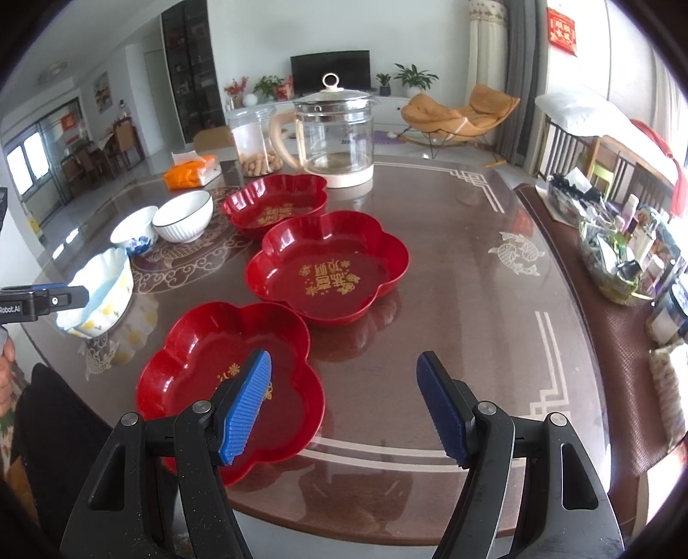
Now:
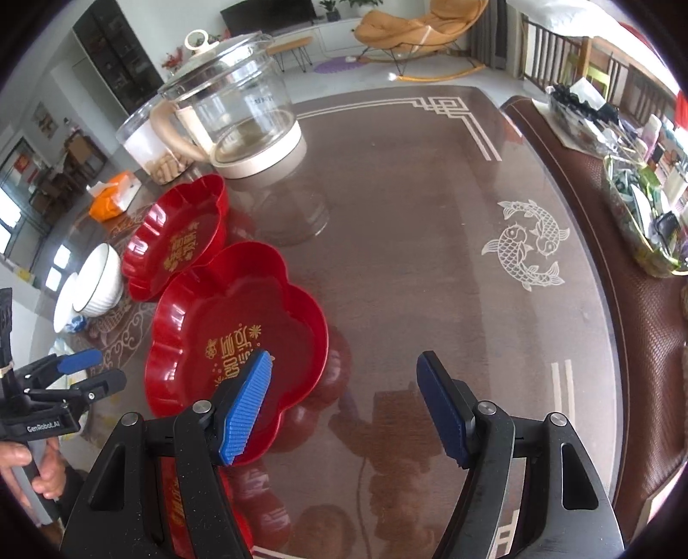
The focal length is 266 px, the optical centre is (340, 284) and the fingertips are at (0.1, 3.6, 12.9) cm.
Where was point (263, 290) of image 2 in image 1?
[354, 244]
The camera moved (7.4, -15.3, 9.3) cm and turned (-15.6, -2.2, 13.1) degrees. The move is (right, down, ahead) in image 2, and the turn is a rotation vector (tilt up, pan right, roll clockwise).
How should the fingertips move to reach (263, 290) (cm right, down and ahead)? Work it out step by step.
Same point in image 1: (354, 244)
Lens distortion: small
Without the rotation = (354, 244) rotated by (15.6, 2.2, -13.1) degrees = (347, 162)
Disparity in y = 162 - 290 = -128 px
Pixels from centre = 162 - 284 = -122 px
Depth = (focal length * move down - pixels from centre * move ahead) / disparity = (266 * (-15.3) - (-122) * 9.3) / (-128) = (-4069.8 - (-1134.6)) / (-128) = -2935.2 / (-128) = 22.9 cm
Right of the camera = (x - centre x) * depth / focal length = (263 - 340) * 22.9 / 266 = -6.6 cm
Down from the camera = (y - centre y) * depth / focal length = (290 - 284) * 22.9 / 266 = 0.5 cm
From the fingertips = (right, down, depth) - fingertips = (-6.6, 0.5, 22.9) - (0.1, 3.6, 12.9) = (-6.7, -3.1, 10.0) cm
Between the fingers? no
